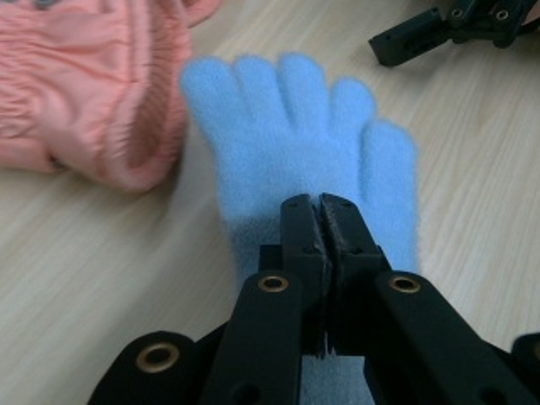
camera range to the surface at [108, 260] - 153mm.
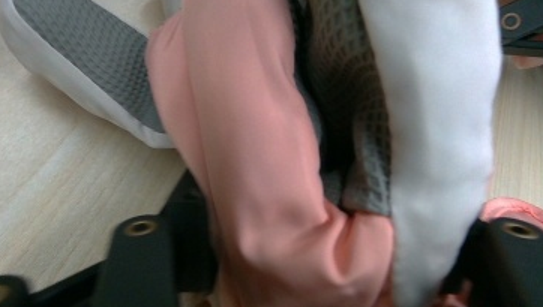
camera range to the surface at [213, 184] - 67mm.
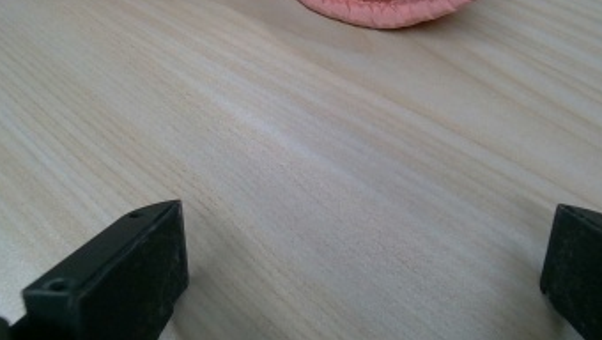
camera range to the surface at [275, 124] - 123mm.
